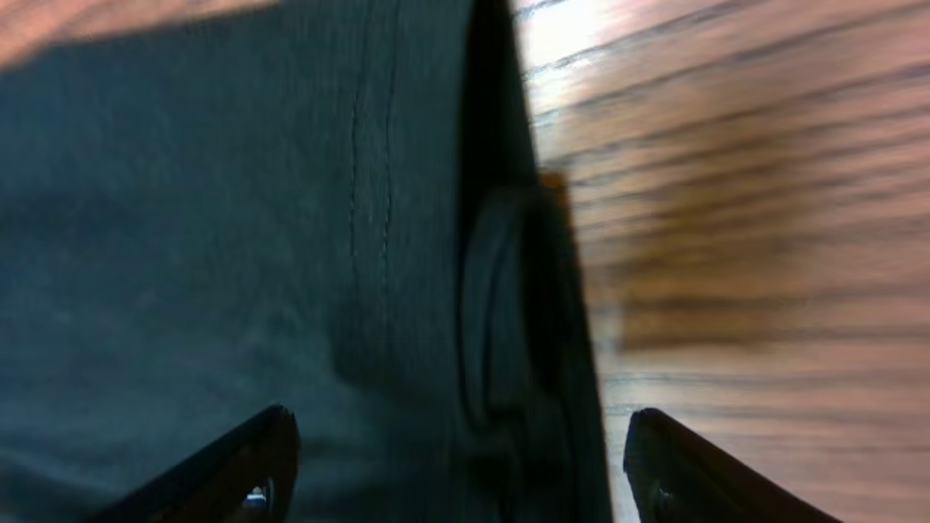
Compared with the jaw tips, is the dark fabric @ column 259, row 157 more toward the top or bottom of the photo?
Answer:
top
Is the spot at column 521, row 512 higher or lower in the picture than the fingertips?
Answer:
lower
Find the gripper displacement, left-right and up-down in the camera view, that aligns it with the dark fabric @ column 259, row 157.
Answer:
left 52 millimeters; up 45 millimeters
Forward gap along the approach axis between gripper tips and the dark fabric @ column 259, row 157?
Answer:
48 millimeters
